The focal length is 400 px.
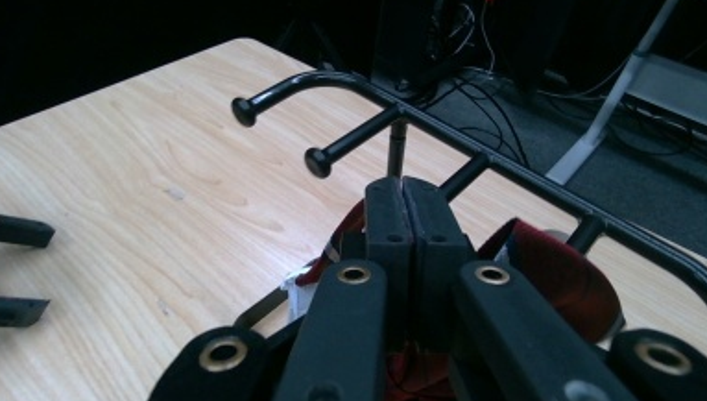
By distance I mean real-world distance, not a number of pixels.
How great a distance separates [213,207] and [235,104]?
0.767 feet

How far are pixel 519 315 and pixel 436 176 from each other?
0.374 metres

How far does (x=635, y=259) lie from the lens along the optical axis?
35.8 centimetres

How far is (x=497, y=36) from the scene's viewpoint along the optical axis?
5.658 feet

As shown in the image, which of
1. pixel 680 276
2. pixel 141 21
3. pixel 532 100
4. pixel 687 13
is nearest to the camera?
pixel 680 276

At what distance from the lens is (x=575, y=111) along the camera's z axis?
1.716 metres

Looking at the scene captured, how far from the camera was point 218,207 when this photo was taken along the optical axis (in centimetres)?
38.4

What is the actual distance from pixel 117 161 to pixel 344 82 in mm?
340

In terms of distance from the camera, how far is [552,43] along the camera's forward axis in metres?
1.339

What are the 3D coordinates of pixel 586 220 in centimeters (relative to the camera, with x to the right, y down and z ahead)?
(7.8, 0.7, 13.1)

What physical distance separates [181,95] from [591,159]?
1.476 m

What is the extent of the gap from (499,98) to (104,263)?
68.34 inches

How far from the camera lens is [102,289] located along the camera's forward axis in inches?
12.61

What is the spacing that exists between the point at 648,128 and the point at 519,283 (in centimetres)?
202.1

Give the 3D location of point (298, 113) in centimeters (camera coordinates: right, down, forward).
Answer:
(-6.8, -10.7, 49.8)

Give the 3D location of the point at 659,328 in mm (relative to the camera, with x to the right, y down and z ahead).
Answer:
(248, 103, 314)

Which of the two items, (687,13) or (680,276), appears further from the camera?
(687,13)

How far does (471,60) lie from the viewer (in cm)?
183.8

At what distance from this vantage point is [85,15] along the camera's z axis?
2.506ft

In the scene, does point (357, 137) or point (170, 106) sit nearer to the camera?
point (357, 137)

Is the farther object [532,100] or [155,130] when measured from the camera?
[532,100]

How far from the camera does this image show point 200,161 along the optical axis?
1.409 ft

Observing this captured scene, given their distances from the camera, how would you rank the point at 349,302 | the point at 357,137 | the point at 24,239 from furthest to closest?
1. the point at 24,239
2. the point at 357,137
3. the point at 349,302
